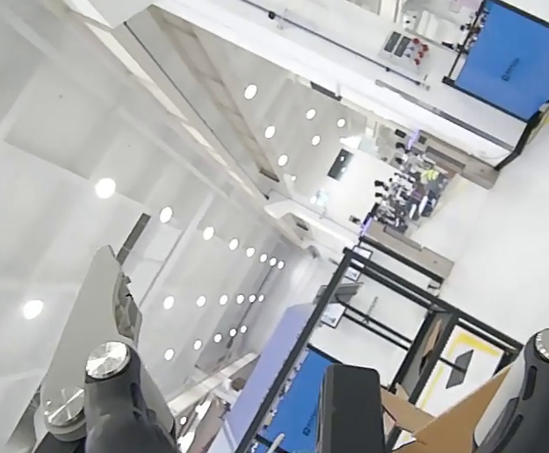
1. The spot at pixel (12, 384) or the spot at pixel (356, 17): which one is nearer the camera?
the spot at pixel (356, 17)
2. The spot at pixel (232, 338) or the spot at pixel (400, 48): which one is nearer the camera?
the spot at pixel (400, 48)
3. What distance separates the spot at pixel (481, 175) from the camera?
3.84 metres
